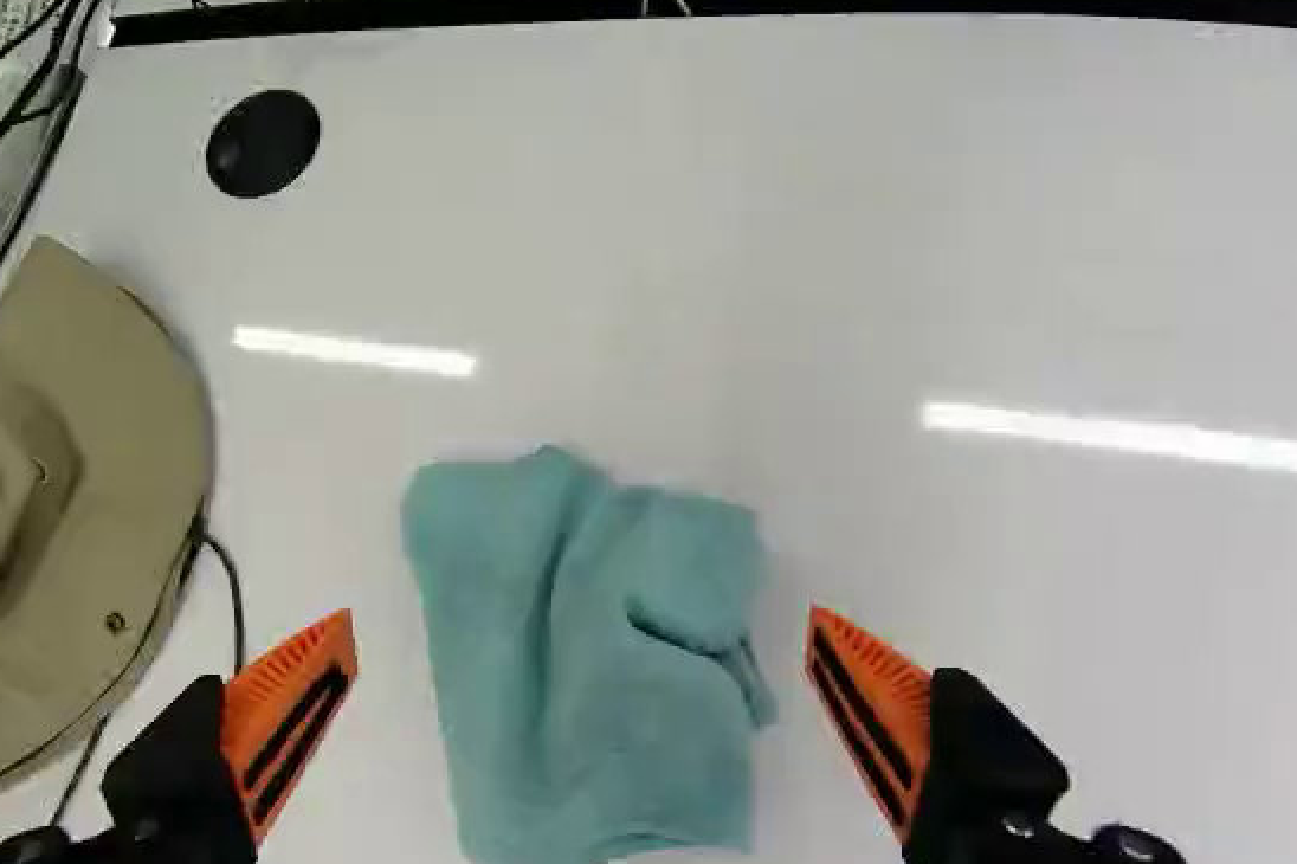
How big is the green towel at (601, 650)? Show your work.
True span ≈ 18.3 cm
Edge pixels: (564, 452), (639, 850)
Apparent span = √((639 - 564)² + (850 - 452)²) = 405 px
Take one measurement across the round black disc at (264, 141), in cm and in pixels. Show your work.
True span ≈ 9.0 cm
Edge pixels: (218, 188), (307, 99)
Apparent span = √((307 - 218)² + (188 - 99)²) = 126 px
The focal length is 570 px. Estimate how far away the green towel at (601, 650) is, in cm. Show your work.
Depth = focal length × true span / apparent span = 570 × 18.3 / 405 = 25.8 cm
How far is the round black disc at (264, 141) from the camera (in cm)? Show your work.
Depth = focal length × true span / apparent span = 570 × 9.0 / 126 = 40.7 cm
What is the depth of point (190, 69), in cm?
43.0
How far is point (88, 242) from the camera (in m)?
0.41
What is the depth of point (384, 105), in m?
0.39
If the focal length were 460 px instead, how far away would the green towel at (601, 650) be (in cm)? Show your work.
Depth = focal length × true span / apparent span = 460 × 18.3 / 405 = 20.8 cm
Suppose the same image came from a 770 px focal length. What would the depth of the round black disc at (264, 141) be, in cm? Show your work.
Depth = focal length × true span / apparent span = 770 × 9.0 / 126 = 55.0 cm
